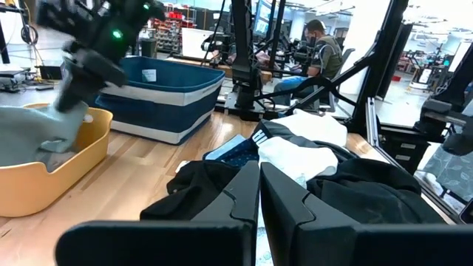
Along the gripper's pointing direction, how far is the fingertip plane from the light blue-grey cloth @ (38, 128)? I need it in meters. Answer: 0.221 m
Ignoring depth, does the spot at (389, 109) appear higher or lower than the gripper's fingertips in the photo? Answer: higher
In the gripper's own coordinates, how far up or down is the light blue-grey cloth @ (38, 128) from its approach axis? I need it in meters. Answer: down by 0.050 m
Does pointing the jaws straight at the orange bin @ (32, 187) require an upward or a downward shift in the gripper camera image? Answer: down
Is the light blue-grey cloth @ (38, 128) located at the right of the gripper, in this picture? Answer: no
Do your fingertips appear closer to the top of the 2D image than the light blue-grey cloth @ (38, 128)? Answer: no
